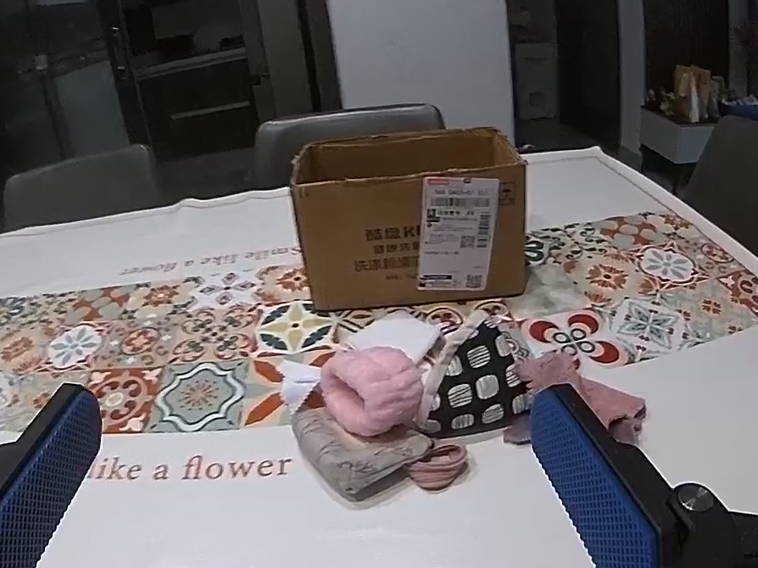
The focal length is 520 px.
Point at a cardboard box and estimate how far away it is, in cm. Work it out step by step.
Position in the image: (370, 235)
Endpoints: (296, 228), (524, 209)
Span in pixels = sqrt((524 - 296)^2 + (228 - 209)^2) = 229 px
Real span: about 22.6 cm
Depth = focal length * real span / span in pixels = 520 * 22.6 / 229 = 51.3 cm
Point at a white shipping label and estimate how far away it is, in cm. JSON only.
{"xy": [455, 204], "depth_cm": 48.4}
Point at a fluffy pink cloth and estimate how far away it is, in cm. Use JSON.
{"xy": [370, 388], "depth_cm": 35.1}
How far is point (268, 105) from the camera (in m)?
1.909
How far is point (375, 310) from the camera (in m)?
0.549
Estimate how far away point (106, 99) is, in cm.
177.2
